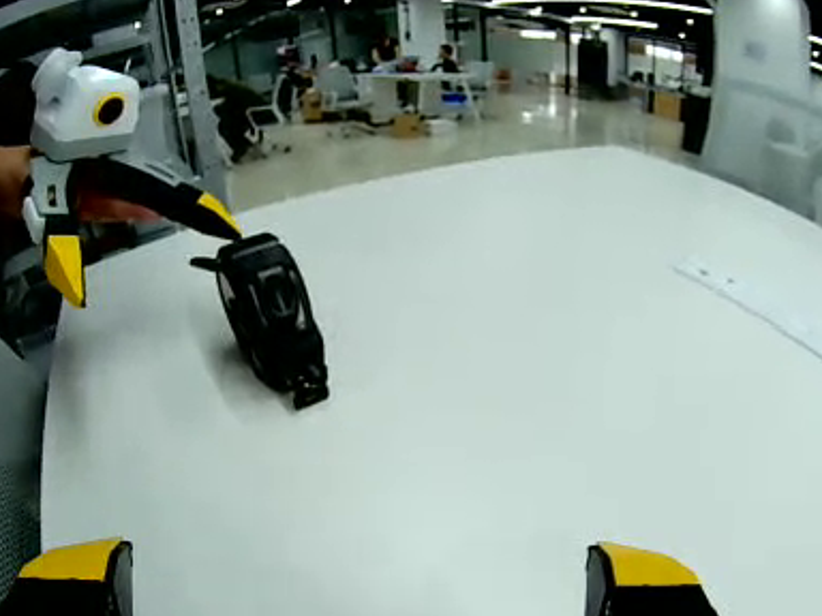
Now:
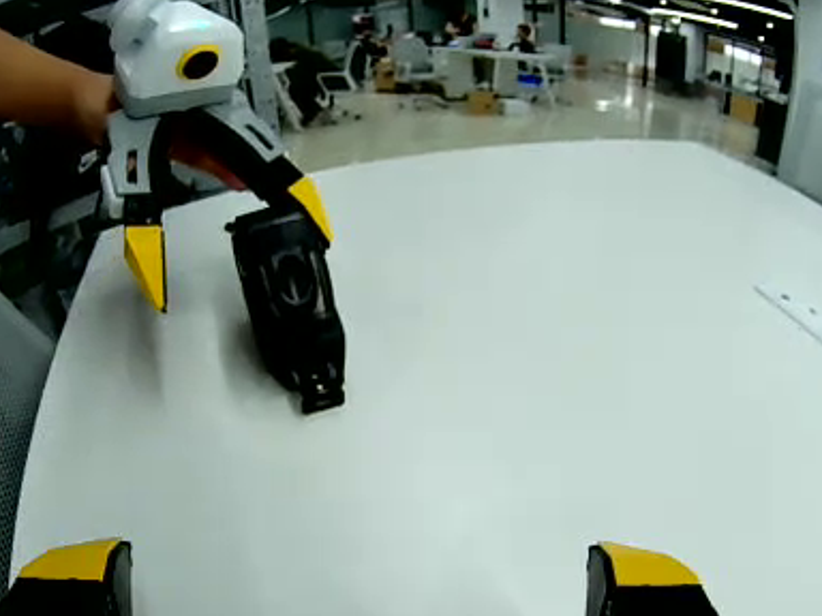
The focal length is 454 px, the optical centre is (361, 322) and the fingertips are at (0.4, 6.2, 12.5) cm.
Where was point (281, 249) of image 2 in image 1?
[265, 269]
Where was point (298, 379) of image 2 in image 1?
[288, 380]
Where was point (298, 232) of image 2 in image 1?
[278, 254]
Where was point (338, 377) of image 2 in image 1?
[321, 376]
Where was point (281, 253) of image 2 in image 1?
[266, 272]
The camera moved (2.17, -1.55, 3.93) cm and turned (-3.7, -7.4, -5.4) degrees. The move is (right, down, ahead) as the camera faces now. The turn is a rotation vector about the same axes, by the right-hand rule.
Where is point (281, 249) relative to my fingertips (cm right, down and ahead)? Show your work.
Same point in image 1: (265, 269)
Lens distortion: small
With the camera's turn undone = (265, 269) rotated by (3.7, 7.4, 5.4) degrees = (331, 234)
Shift in x = 331 - 281 = 50 px
Pixels from centre = 331 - 361 = -30 px
Depth = (focal length * move right - pixels from centre * move ahead) / shift = (454 * 2.17 - (-30) * 3.93) / 50 = (985.18 - (-117.9)) / 50 = 1103.08 / 50 = 22.1 cm
Right of the camera = (x - centre x) * depth / focal length = (281 - 361) * 22.1 / 454 = -3.9 cm
Down from the camera = (y - centre y) * depth / focal length = (249 - 322) * 22.1 / 454 = -3.6 cm
Offset = (right, down, depth) - fingertips = (-3.9, -3.6, 22.1) - (0.4, 6.2, 12.5) = (-4.3, -9.8, 9.6) cm
Between the fingers? no
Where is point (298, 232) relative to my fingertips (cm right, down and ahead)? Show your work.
Same point in image 1: (278, 254)
Lens distortion: small
With the camera's turn undone = (278, 254) rotated by (3.7, 7.4, 5.4) degrees = (345, 220)
Shift in x = 345 - 298 = 47 px
Pixels from centre = 345 - 361 = -16 px
Depth = (focal length * move right - pixels from centre * move ahead) / shift = (454 * 2.17 - (-16) * 3.93) / 47 = (985.18 - (-62.88)) / 47 = 1048.06 / 47 = 22.3 cm
Right of the camera = (x - centre x) * depth / focal length = (298 - 361) * 22.3 / 454 = -3.1 cm
Down from the camera = (y - centre y) * depth / focal length = (232 - 322) * 22.3 / 454 = -4.4 cm
Offset = (right, down, depth) - fingertips = (-3.1, -4.4, 22.3) - (0.4, 6.2, 12.5) = (-3.5, -10.6, 9.8) cm
Between the fingers? no
